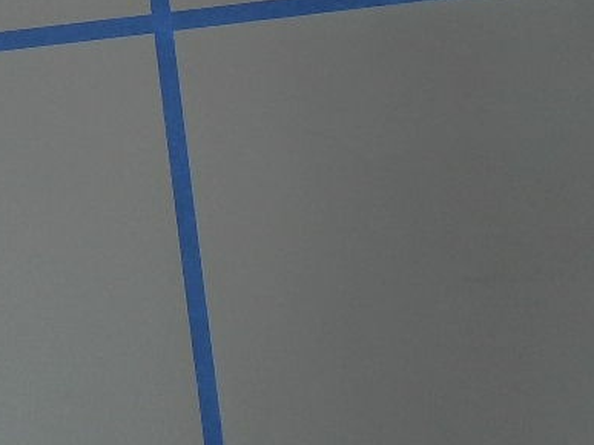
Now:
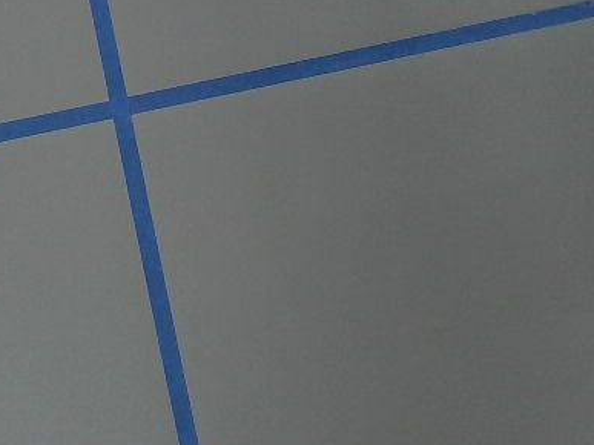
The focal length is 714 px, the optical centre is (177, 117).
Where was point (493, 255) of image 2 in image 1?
[534, 209]
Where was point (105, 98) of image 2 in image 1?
[147, 12]
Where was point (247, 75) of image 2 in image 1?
[298, 0]
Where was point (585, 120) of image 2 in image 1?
out of view
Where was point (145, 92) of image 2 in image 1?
[189, 9]
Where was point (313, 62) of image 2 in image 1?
out of view
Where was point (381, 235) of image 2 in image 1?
[421, 178]
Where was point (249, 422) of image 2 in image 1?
[267, 357]
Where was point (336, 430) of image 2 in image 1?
[356, 372]
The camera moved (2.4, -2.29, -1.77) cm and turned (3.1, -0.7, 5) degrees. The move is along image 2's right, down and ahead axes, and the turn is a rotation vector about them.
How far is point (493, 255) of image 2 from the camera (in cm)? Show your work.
In image 1: (534, 209)
Lens distortion: small
With the camera's turn undone = (534, 209) rotated by (-3.1, 0.7, -5) degrees = (556, 217)
Disparity in x = 556 − 493 = 63 px
Pixels from centre = 556 − 177 = 379 px
Depth = (focal length × move right − pixels from centre × move ahead) ÷ disparity = (714 × 2.4 − 379 × (-1.77)) ÷ 63 = (1713.6 − (-670.83)) ÷ 63 = 2384.43 ÷ 63 = 37.8 cm
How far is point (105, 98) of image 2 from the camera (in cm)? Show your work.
In image 1: (147, 12)
Lens distortion: small
With the camera's turn undone = (147, 12) rotated by (-3.1, 0.7, -5) degrees = (149, 54)
Disparity in x = 149 − 105 = 44 px
Pixels from centre = 149 − 177 = -28 px
Depth = (focal length × move right − pixels from centre × move ahead) ÷ disparity = (714 × 2.4 − (-28) × (-1.77)) ÷ 44 = (1713.6 − 49.56) ÷ 44 = 1664.04 ÷ 44 = 37.8 cm
